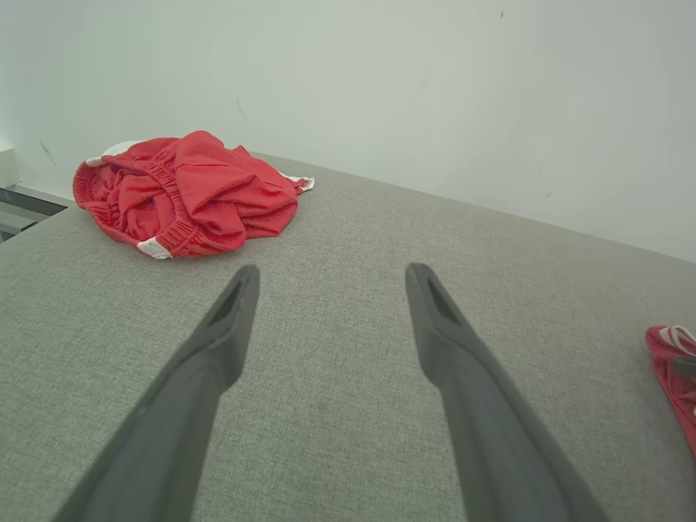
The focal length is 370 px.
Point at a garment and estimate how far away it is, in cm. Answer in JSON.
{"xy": [181, 197], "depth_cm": 30.4}
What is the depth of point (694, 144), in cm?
55.3
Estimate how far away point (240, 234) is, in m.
0.287
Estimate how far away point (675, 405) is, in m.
0.238
